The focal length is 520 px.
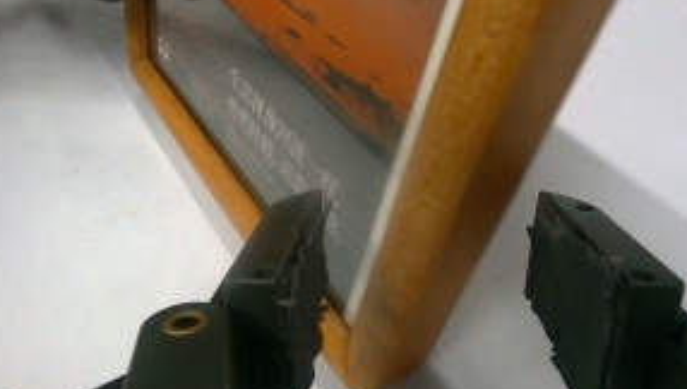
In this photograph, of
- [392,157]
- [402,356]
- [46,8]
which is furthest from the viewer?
[46,8]

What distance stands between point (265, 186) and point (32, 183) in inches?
4.35

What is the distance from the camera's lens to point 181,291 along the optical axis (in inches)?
6.55

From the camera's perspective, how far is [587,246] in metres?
0.078

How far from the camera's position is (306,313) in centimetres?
7.9

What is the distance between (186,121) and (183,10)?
0.038 metres

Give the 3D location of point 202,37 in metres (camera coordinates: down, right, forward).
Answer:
(-0.049, -0.044, 0.169)

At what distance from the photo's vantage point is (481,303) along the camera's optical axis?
14.7 centimetres

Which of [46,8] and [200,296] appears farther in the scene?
[46,8]

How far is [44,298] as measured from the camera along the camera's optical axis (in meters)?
0.174

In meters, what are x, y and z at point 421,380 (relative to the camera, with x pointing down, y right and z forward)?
(0.050, 0.021, 0.136)

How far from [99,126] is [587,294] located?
0.670ft

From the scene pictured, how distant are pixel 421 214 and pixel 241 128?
8.3cm

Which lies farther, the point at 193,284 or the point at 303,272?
the point at 193,284

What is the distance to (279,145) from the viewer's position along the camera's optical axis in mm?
132

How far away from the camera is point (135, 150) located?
0.210 meters

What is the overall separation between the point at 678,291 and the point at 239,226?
0.412 ft

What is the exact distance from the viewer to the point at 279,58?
115 millimetres

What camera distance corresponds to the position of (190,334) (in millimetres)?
65

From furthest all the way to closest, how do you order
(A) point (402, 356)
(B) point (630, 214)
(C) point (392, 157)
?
(B) point (630, 214)
(A) point (402, 356)
(C) point (392, 157)

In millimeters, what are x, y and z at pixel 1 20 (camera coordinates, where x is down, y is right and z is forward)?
(-91, -179, 287)

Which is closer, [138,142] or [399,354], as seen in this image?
[399,354]

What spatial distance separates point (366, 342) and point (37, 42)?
0.244 m
